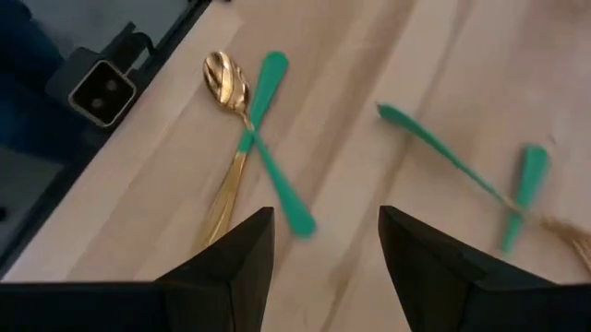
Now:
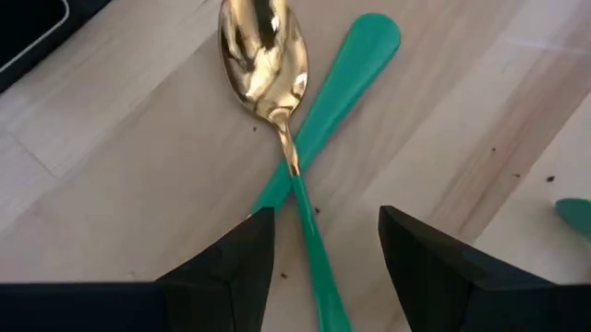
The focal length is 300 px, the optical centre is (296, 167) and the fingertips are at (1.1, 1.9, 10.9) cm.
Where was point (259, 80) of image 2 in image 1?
[225, 92]
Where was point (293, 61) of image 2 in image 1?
[238, 79]
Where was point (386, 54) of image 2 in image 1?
[283, 70]
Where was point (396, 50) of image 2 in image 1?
[287, 66]
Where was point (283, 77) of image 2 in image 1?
[236, 88]
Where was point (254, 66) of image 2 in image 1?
[221, 84]
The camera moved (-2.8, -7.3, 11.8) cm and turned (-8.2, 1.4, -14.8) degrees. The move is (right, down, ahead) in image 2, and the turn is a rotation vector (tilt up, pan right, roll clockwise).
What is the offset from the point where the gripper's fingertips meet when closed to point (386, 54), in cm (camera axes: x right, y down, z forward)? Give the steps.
Same point in image 1: (283, 70)
Lens distortion: small
Corrected for the turn = (283, 70) rotated by (8.2, -1.4, 14.8) degrees = (307, 19)
Shift in x = 307 - 386 = -79 px
Pixels from centre = 307 - 296 = 11 px
Depth = (focal length · move right - pixels from centre · move ahead) / shift = (300 · (-2.8) - 11 · 11.8) / (-79) = (-840 - 129.8) / (-79) = -969.8 / (-79) = 12.3 cm
Right of the camera = (x - centre x) · depth / focal length = (386 - 296) · 12.3 / 300 = 3.7 cm
Down from the camera = (y - centre y) · depth / focal length = (54 - 167) · 12.3 / 300 = -4.6 cm
From the fingertips = (right, down, depth) - fingertips = (3.7, -4.6, 12.3) - (1.1, 1.9, 10.9) = (2.6, -6.5, 1.4) cm
Is that point where the fingertips would close? no
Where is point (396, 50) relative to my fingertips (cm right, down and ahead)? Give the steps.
Same point in image 1: (287, 66)
Lens distortion: small
Corrected for the turn = (287, 66) rotated by (8.2, -1.4, 14.8) degrees = (312, 16)
Shift in x = 312 - 396 = -84 px
Pixels from centre = 312 - 296 = 16 px
Depth = (focal length · move right - pixels from centre · move ahead) / shift = (300 · (-2.8) - 16 · 11.8) / (-84) = (-840 - 188.8) / (-84) = -1028.8 / (-84) = 12.2 cm
Right of the camera = (x - centre x) · depth / focal length = (396 - 296) · 12.2 / 300 = 4.1 cm
Down from the camera = (y - centre y) · depth / focal length = (50 - 167) · 12.2 / 300 = -4.8 cm
From the fingertips = (right, down, depth) - fingertips = (4.1, -4.8, 12.2) - (1.1, 1.9, 10.9) = (3.0, -6.7, 1.3) cm
Is that point where the fingertips would close? no
